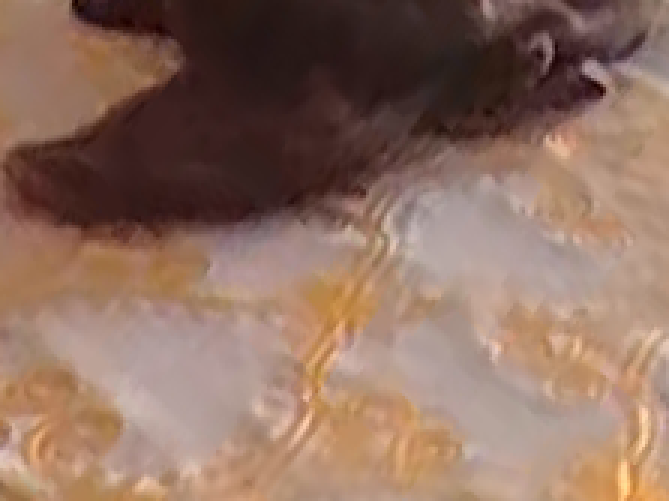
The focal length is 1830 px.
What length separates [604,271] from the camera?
1.213ft

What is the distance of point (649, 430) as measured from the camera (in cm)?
32.2

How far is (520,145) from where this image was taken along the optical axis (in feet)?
1.354

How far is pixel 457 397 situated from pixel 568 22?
137 mm

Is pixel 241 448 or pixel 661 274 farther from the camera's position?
pixel 661 274

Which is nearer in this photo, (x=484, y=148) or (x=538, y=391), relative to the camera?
(x=538, y=391)

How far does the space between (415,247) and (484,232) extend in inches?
0.67

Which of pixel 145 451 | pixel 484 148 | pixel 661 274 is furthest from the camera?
pixel 484 148

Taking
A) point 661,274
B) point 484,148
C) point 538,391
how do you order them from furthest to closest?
point 484,148 → point 661,274 → point 538,391

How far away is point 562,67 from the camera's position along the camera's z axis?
43.6 centimetres

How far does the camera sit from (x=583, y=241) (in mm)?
379

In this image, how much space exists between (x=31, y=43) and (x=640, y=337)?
0.173 metres

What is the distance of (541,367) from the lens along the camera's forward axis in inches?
13.20

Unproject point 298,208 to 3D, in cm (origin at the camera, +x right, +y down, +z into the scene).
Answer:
(-0.7, -0.9, 37.9)

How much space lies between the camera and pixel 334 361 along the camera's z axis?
330 mm

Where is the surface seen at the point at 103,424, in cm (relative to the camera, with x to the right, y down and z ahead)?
(-3.9, 2.9, 30.5)

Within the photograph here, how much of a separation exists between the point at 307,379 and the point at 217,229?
0.054 metres

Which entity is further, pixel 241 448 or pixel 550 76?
pixel 550 76

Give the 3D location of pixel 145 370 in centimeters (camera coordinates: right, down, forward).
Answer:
(-3.3, 2.1, 32.1)

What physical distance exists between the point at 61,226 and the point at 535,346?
9.6cm

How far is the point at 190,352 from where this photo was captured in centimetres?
32.8

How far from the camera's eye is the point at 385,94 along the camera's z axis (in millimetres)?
396
